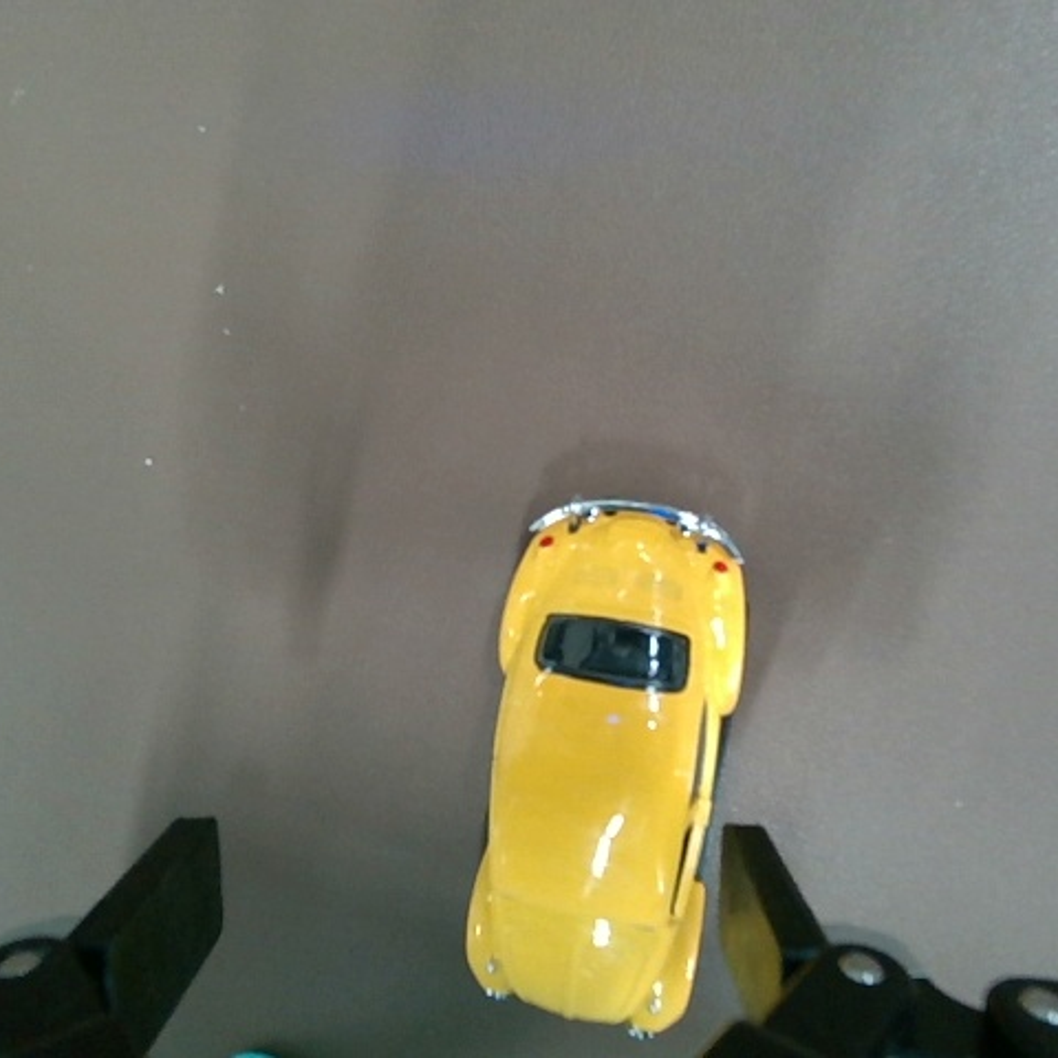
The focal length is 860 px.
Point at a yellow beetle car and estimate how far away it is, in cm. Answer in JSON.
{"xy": [624, 607], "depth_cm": 15.0}
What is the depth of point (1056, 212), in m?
0.15
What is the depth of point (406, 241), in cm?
17.1
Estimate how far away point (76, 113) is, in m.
0.18
